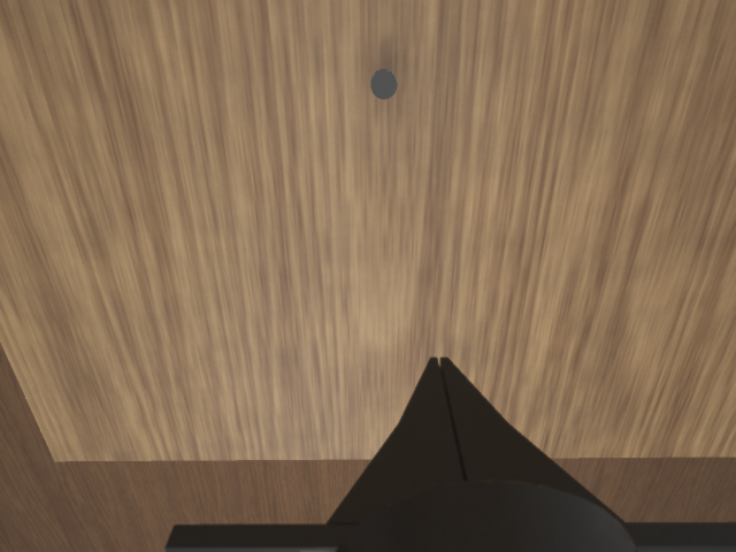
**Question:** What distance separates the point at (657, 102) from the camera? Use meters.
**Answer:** 0.342

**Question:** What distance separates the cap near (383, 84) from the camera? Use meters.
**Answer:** 0.319

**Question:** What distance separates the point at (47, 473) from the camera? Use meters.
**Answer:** 1.890

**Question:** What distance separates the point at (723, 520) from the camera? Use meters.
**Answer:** 2.035

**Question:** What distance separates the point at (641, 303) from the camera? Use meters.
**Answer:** 0.421

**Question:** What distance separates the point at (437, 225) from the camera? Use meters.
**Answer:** 0.386

